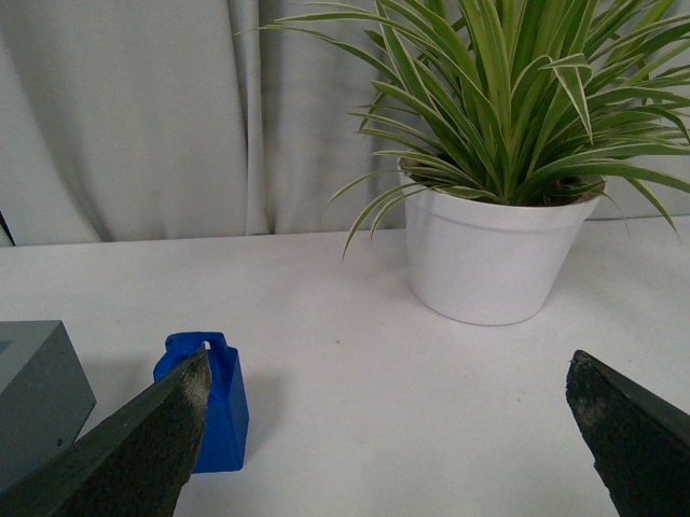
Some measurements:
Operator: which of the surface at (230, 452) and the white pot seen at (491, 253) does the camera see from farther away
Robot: the white pot seen at (491, 253)
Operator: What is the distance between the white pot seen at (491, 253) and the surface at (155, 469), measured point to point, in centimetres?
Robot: 32.8 centimetres
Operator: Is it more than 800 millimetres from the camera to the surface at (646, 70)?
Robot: no
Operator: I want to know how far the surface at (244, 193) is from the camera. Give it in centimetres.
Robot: 52.6 centimetres
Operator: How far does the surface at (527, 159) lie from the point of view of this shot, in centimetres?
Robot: 36.8 centimetres
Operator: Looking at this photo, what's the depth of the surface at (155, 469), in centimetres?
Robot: 7.6 centimetres
